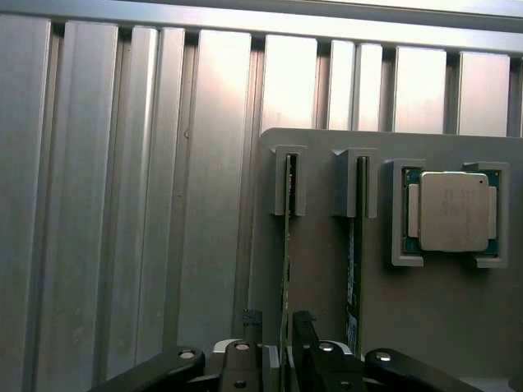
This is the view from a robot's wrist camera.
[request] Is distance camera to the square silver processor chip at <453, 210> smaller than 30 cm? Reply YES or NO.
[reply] YES
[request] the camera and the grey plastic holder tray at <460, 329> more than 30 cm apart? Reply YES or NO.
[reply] NO
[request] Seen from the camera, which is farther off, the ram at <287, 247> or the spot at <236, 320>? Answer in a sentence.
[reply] Between the spot at <236, 320> and the ram at <287, 247>, the one that lies farther from the camera is the spot at <236, 320>.
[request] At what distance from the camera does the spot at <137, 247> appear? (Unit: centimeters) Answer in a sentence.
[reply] Seen from the camera, the spot at <137, 247> lies at a depth of 18.8 cm.
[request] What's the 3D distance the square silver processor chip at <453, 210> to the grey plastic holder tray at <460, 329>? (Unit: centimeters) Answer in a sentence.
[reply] The actual distance between the square silver processor chip at <453, 210> and the grey plastic holder tray at <460, 329> is close to 7.2 cm.
